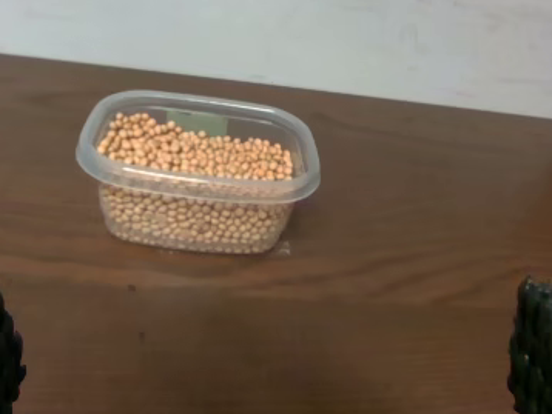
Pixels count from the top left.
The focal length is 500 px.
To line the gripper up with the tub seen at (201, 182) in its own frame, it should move 3.3cm left and 6.3cm down.
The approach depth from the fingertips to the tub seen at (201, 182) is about 19.6cm.
